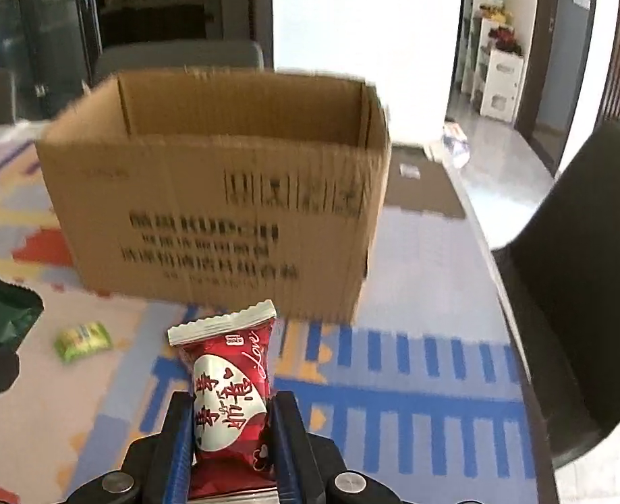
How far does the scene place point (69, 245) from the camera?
11.32 inches

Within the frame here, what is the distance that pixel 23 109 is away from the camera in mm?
1594

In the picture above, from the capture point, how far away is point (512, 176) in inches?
93.53

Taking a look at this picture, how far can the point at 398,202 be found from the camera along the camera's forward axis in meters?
0.481

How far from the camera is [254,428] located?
0.101m

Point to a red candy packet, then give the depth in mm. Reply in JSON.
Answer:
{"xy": [229, 408], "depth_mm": 103}

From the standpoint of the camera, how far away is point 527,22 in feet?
8.868

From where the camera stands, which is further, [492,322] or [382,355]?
[492,322]

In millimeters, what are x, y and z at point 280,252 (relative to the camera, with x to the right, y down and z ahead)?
(-19, 0, 275)

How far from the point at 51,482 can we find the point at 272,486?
0.640ft

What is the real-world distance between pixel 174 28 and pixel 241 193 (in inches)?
134.43

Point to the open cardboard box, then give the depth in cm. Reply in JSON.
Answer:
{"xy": [220, 206], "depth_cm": 25.3}

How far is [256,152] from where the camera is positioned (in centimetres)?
22.6

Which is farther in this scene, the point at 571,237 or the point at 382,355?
the point at 571,237

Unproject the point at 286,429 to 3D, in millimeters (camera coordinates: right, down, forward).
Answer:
(-5, 42, 92)

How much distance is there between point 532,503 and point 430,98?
4.409 feet

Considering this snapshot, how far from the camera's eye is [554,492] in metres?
0.216

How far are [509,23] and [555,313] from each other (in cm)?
345.9

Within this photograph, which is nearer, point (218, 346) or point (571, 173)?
point (218, 346)
